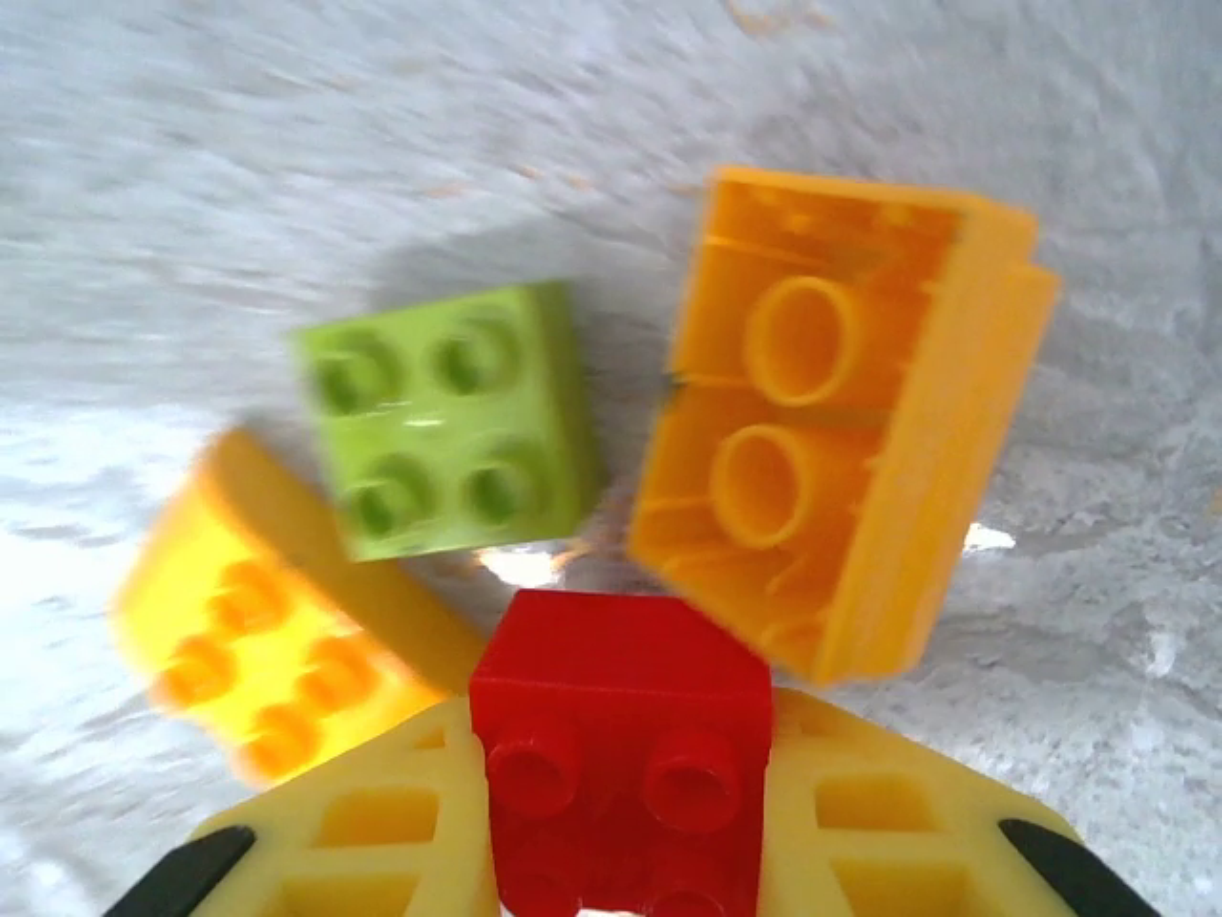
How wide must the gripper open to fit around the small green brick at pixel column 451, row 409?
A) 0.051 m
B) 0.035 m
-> B)
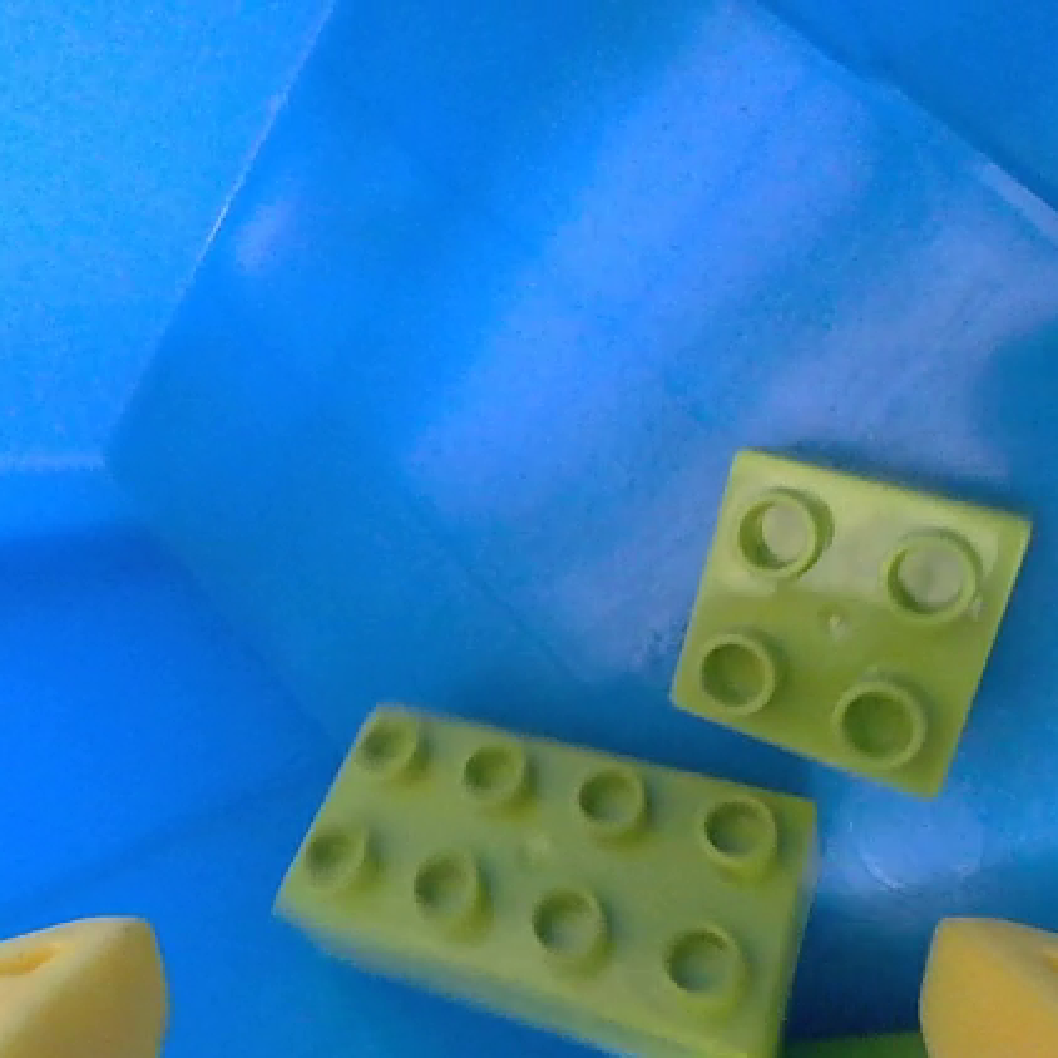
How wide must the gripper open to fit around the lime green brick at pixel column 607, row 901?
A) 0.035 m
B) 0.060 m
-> A)
